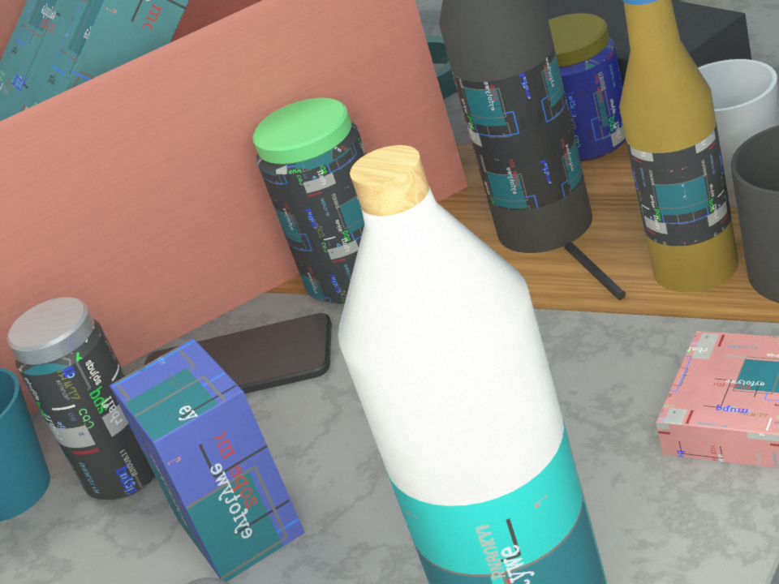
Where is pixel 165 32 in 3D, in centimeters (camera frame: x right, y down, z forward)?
(-17.3, -20.0, 105.0)

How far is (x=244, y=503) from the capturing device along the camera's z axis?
0.827 m

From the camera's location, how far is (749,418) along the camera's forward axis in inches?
31.23

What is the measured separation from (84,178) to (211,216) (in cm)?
10.6

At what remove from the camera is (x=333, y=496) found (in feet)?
2.890

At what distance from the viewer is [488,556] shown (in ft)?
2.081

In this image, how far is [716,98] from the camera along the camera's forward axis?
1.027 m

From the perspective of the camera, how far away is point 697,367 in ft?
2.764

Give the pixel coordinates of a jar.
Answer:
(315,190)

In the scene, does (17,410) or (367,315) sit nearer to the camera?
(367,315)

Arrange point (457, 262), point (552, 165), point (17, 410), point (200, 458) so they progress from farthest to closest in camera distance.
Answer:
point (552, 165) → point (17, 410) → point (200, 458) → point (457, 262)

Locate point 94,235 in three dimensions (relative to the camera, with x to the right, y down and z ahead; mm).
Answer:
(-220, -42, 1014)

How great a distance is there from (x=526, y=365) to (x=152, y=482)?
42.8cm

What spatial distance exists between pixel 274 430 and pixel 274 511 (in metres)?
0.120

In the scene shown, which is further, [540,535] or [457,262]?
[540,535]

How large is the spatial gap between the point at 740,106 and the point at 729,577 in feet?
1.193

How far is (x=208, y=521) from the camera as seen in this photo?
2.685 ft

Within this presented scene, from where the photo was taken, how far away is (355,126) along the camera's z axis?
1.013m
